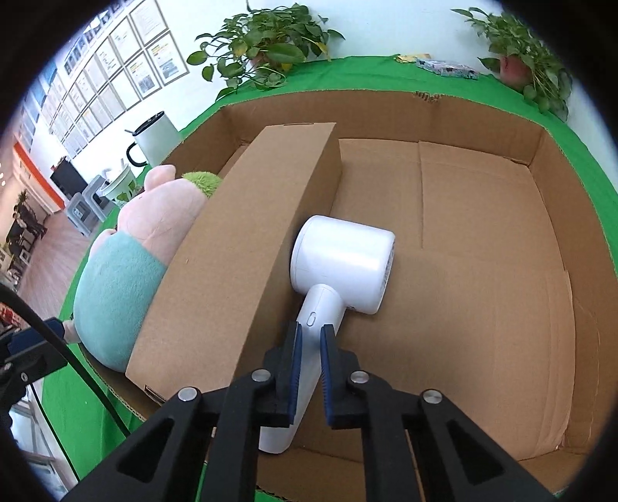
Of the two, the hair dryer at column 342, row 267 and the spot at pixel column 199, row 226, which is closest to the camera? Answer in a sentence.

Of the hair dryer at column 342, row 267 and the spot at pixel column 199, row 226, the shallower in depth is the hair dryer at column 342, row 267.

Taking depth into account, what's the distance between the hair dryer at column 342, row 267 and the spot at pixel column 298, row 125? (in millimetres) Answer in a sentence.

The distance of the hair dryer at column 342, row 267 from the spot at pixel column 298, row 125 is about 161 mm.

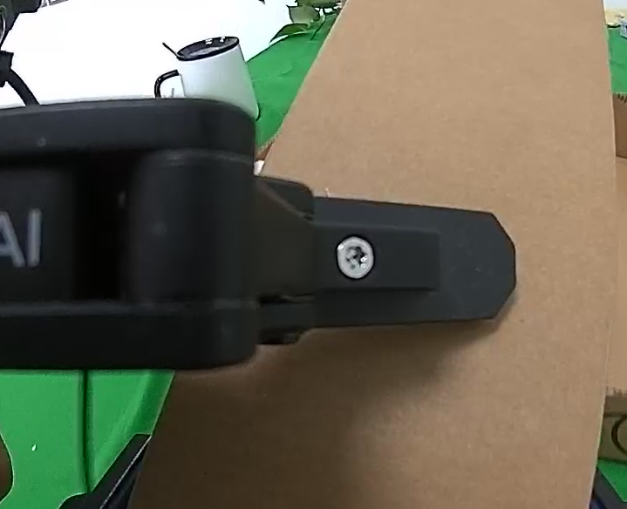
Of the two, the spot at pixel column 237, row 379 and the spot at pixel column 74, row 75, which is closest to the camera? Answer in a sentence.

Of the spot at pixel column 237, row 379 and the spot at pixel column 74, row 75, the shallower in depth is the spot at pixel column 237, row 379.

Taking depth into account, what's the distance between the spot at pixel column 237, row 379 and the spot at pixel column 618, row 313? (in millimetres) Answer in a sentence.

The distance of the spot at pixel column 237, row 379 from the spot at pixel column 618, row 313 is about 312 mm.

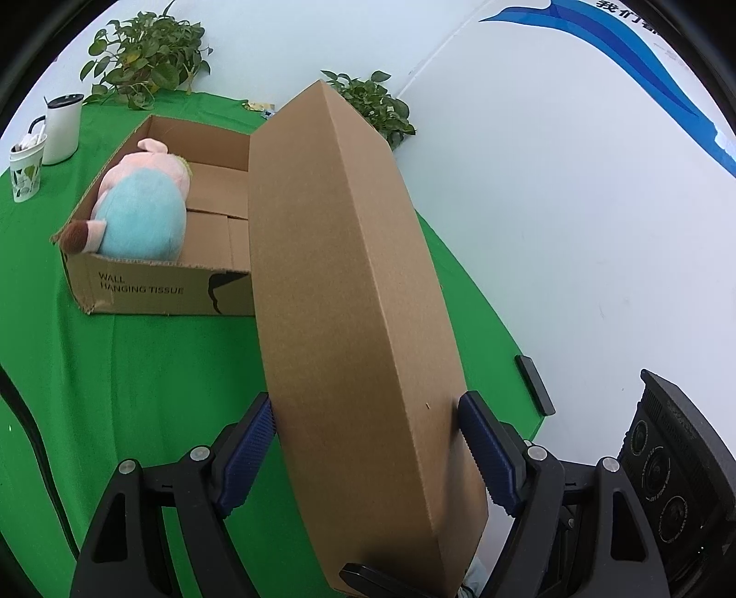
Of the two, the spot at pixel column 570, row 308 and the open cardboard tray at column 157, row 290, which is closest to the camera? Answer in a sentence.

Of the spot at pixel column 570, row 308 and the open cardboard tray at column 157, row 290, the shallower in depth is the open cardboard tray at column 157, row 290.

Taking depth into account, what's the distance between the open cardboard tray at column 157, row 290 and the spot at pixel column 570, row 308? (in millimetres) Answer in a sentence.

The distance of the open cardboard tray at column 157, row 290 from the spot at pixel column 570, row 308 is about 812 mm.

